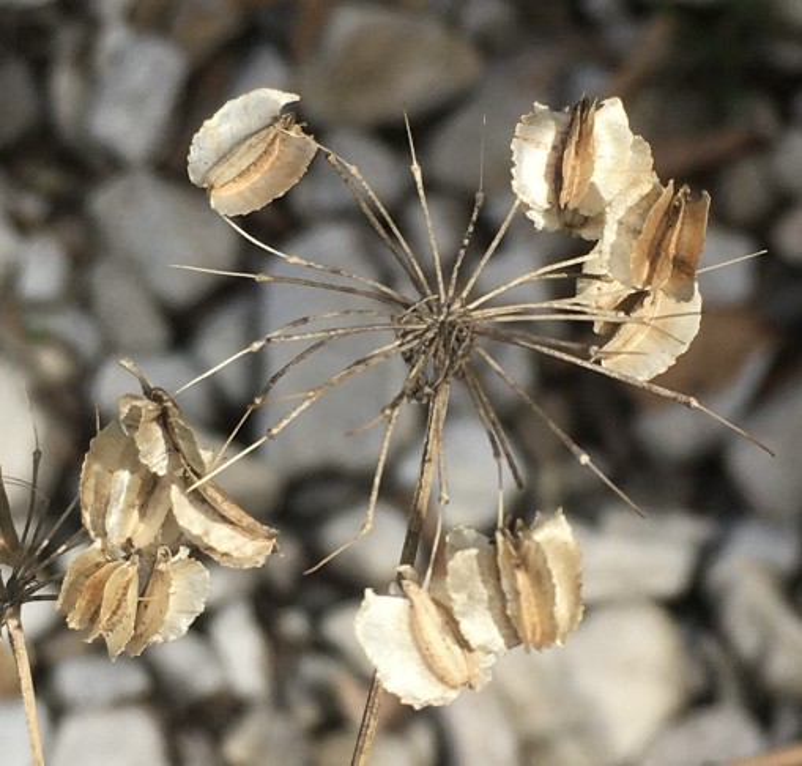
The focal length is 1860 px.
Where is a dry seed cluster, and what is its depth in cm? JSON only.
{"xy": [437, 353], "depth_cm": 12.4}
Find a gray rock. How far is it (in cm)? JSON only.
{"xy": [383, 66], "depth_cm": 36.5}
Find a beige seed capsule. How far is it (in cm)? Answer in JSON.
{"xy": [249, 152], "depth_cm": 12.9}
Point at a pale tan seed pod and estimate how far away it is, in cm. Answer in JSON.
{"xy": [579, 166], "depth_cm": 12.5}
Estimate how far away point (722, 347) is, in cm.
32.5
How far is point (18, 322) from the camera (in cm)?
35.6
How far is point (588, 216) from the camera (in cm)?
12.7
